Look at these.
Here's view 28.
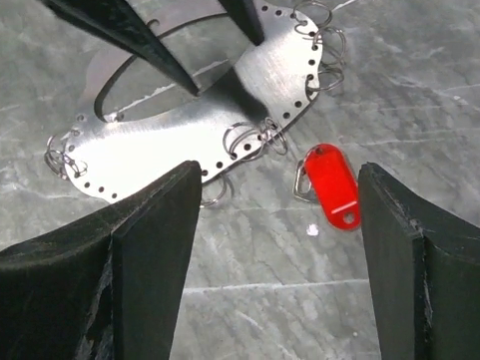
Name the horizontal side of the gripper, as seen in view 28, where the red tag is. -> right
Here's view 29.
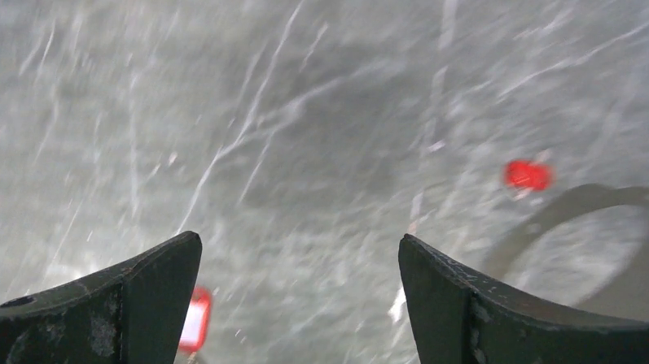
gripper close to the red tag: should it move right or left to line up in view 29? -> left
